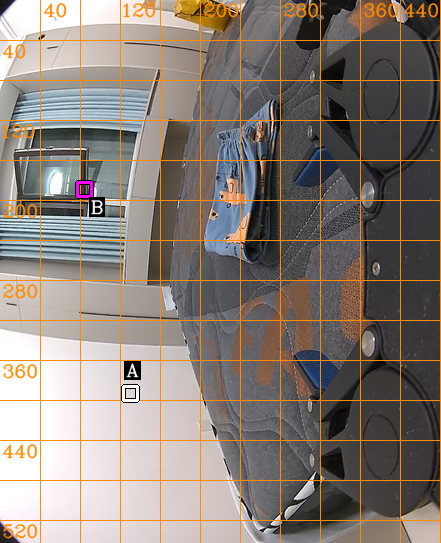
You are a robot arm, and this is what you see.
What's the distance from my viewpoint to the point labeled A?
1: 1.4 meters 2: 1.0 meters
1
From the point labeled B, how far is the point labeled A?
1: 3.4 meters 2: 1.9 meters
2
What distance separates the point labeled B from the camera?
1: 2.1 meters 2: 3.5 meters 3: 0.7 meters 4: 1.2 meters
1
